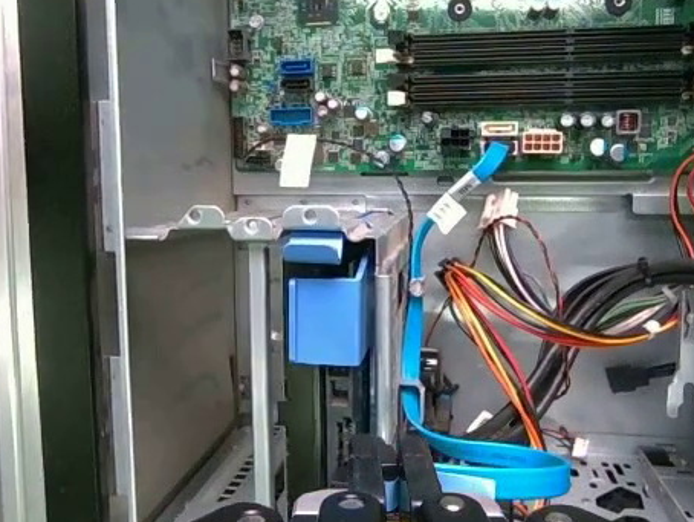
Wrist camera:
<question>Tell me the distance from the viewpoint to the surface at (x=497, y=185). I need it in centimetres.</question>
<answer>Approx. 31.3 centimetres</answer>
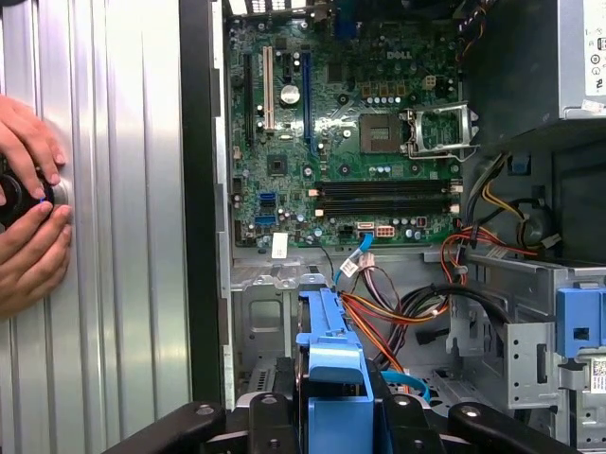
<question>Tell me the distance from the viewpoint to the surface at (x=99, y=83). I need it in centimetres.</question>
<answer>Approx. 41.1 centimetres</answer>
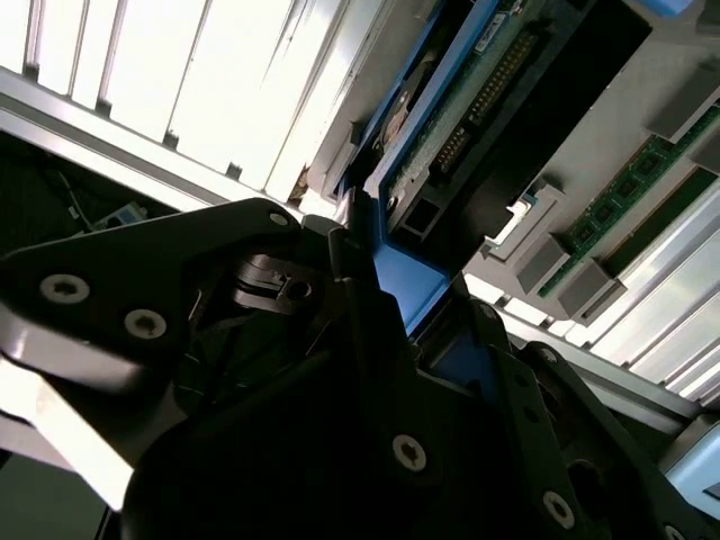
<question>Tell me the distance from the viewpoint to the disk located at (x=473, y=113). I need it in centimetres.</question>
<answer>Approx. 11.3 centimetres</answer>
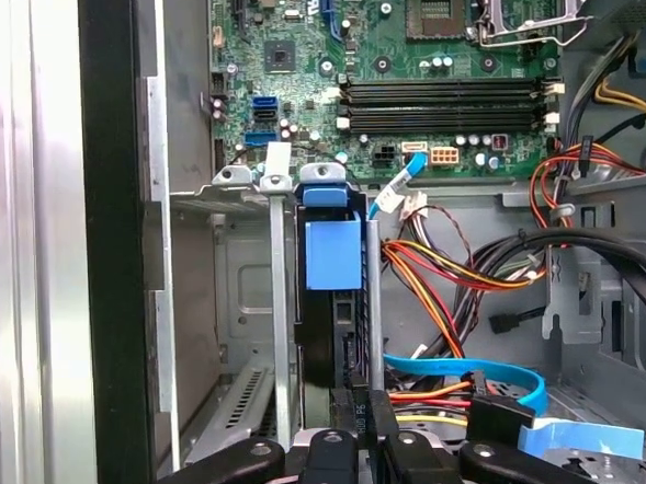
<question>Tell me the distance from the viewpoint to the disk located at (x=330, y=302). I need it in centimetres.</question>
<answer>Approx. 17.2 centimetres</answer>
